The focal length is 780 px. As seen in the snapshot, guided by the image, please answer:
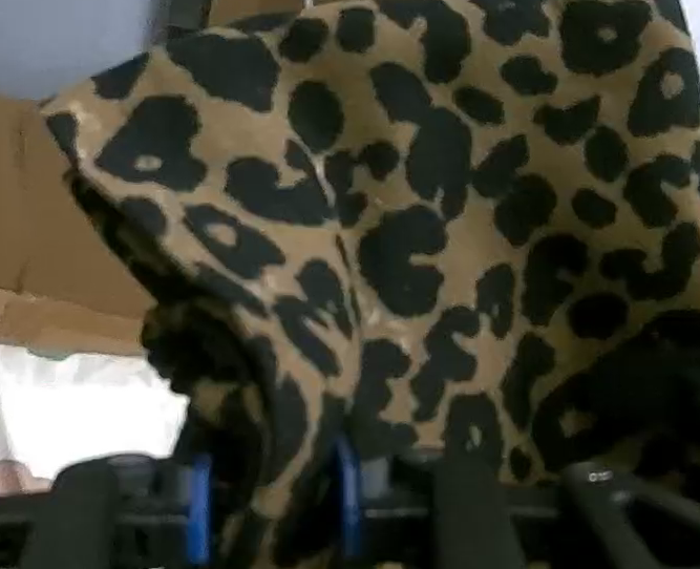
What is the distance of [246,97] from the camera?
14.8 centimetres

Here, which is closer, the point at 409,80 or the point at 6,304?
the point at 409,80

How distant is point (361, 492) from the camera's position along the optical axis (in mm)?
106

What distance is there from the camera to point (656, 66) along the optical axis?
0.538 ft

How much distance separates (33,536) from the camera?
7.9cm

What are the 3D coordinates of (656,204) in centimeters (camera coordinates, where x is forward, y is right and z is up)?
(16.6, 6.9, 1.7)

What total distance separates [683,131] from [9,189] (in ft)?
2.215

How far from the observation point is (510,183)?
0.173 m

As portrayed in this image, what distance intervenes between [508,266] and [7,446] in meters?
0.577

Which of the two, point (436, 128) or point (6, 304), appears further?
point (6, 304)

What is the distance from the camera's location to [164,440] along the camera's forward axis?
2.256 feet

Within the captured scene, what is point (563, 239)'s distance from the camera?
172 mm

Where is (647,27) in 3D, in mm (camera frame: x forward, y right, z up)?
(164, 69, 58)

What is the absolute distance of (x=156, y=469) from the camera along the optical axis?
10.6cm

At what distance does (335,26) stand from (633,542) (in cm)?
12.0

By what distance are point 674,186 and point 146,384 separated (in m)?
0.634
